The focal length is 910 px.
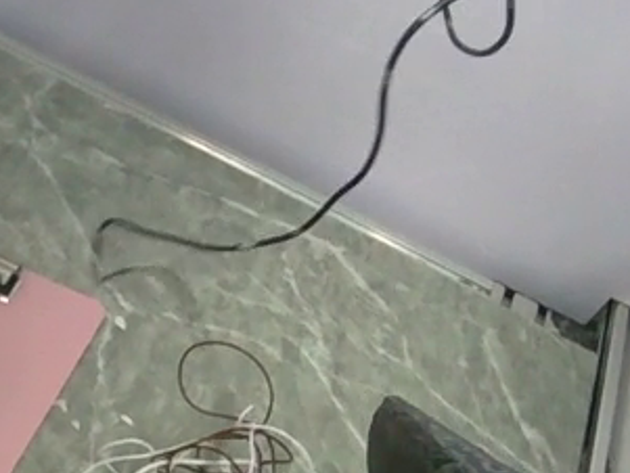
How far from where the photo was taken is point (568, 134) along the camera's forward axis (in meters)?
0.706

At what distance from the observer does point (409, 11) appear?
68.4 centimetres

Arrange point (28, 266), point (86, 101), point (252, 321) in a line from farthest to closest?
point (86, 101)
point (252, 321)
point (28, 266)

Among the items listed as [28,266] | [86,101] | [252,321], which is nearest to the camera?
[28,266]

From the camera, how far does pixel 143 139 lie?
722mm

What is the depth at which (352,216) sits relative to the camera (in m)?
0.747

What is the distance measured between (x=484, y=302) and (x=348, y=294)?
116 mm

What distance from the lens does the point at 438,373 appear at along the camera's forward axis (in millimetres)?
656

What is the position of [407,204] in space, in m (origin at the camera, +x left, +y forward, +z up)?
(-0.074, 0.781, 0.026)

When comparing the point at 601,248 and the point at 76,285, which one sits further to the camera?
the point at 601,248

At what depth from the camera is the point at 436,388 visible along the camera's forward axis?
0.645 m

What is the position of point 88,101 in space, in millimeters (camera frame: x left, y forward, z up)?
(185, 729, 110)

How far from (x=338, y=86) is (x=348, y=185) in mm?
86

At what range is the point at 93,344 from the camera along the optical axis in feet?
1.853

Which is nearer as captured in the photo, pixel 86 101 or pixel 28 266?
pixel 28 266

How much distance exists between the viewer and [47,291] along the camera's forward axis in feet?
1.896

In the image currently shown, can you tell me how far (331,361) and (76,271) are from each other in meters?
0.186

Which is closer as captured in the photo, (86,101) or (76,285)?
(76,285)

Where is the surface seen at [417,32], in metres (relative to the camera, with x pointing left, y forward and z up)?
(-0.072, 0.694, 0.148)

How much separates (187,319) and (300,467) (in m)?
0.127

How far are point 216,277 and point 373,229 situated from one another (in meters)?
0.156

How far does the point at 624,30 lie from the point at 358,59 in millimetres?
185

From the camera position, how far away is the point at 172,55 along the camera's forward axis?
0.764 meters
